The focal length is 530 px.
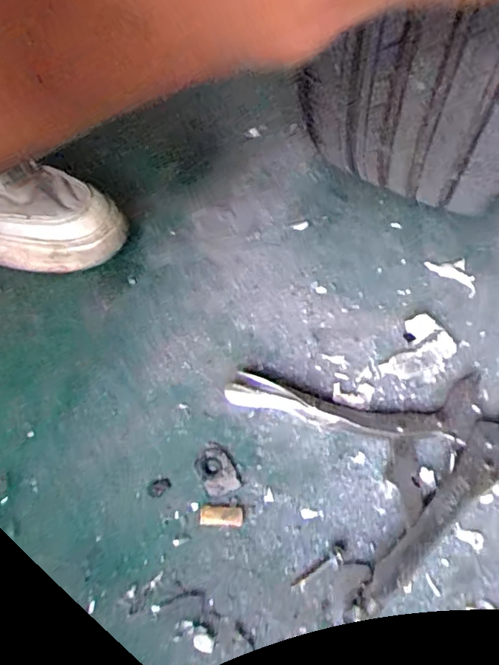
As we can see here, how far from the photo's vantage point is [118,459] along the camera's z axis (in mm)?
356

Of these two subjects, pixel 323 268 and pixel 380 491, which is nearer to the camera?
pixel 380 491

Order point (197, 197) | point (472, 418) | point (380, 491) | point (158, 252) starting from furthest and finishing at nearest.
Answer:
point (197, 197)
point (158, 252)
point (472, 418)
point (380, 491)

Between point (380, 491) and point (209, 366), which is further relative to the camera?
point (209, 366)

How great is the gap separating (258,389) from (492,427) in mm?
169

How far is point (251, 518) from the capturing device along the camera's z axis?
329mm

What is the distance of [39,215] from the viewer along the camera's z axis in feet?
1.425

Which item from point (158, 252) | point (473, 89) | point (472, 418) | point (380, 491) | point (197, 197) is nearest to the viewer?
point (473, 89)

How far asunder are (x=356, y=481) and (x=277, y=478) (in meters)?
0.053

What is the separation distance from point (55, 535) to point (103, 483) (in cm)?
4.0

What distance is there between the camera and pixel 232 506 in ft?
1.092

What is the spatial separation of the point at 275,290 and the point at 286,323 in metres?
0.038

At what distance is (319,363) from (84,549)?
0.696ft

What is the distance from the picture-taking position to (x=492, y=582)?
31.6 cm

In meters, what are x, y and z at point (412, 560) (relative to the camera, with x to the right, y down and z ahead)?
(0.093, 0.131, 0.304)

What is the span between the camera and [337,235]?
52.8cm

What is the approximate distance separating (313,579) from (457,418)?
157 millimetres

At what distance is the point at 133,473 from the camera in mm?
349

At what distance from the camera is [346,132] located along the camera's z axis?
40.1 centimetres

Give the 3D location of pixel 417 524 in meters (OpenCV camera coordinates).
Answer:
(0.100, 0.115, 0.318)

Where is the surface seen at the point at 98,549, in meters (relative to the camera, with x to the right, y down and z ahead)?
(-0.090, 0.128, 0.314)

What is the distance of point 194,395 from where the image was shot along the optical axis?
1.283ft
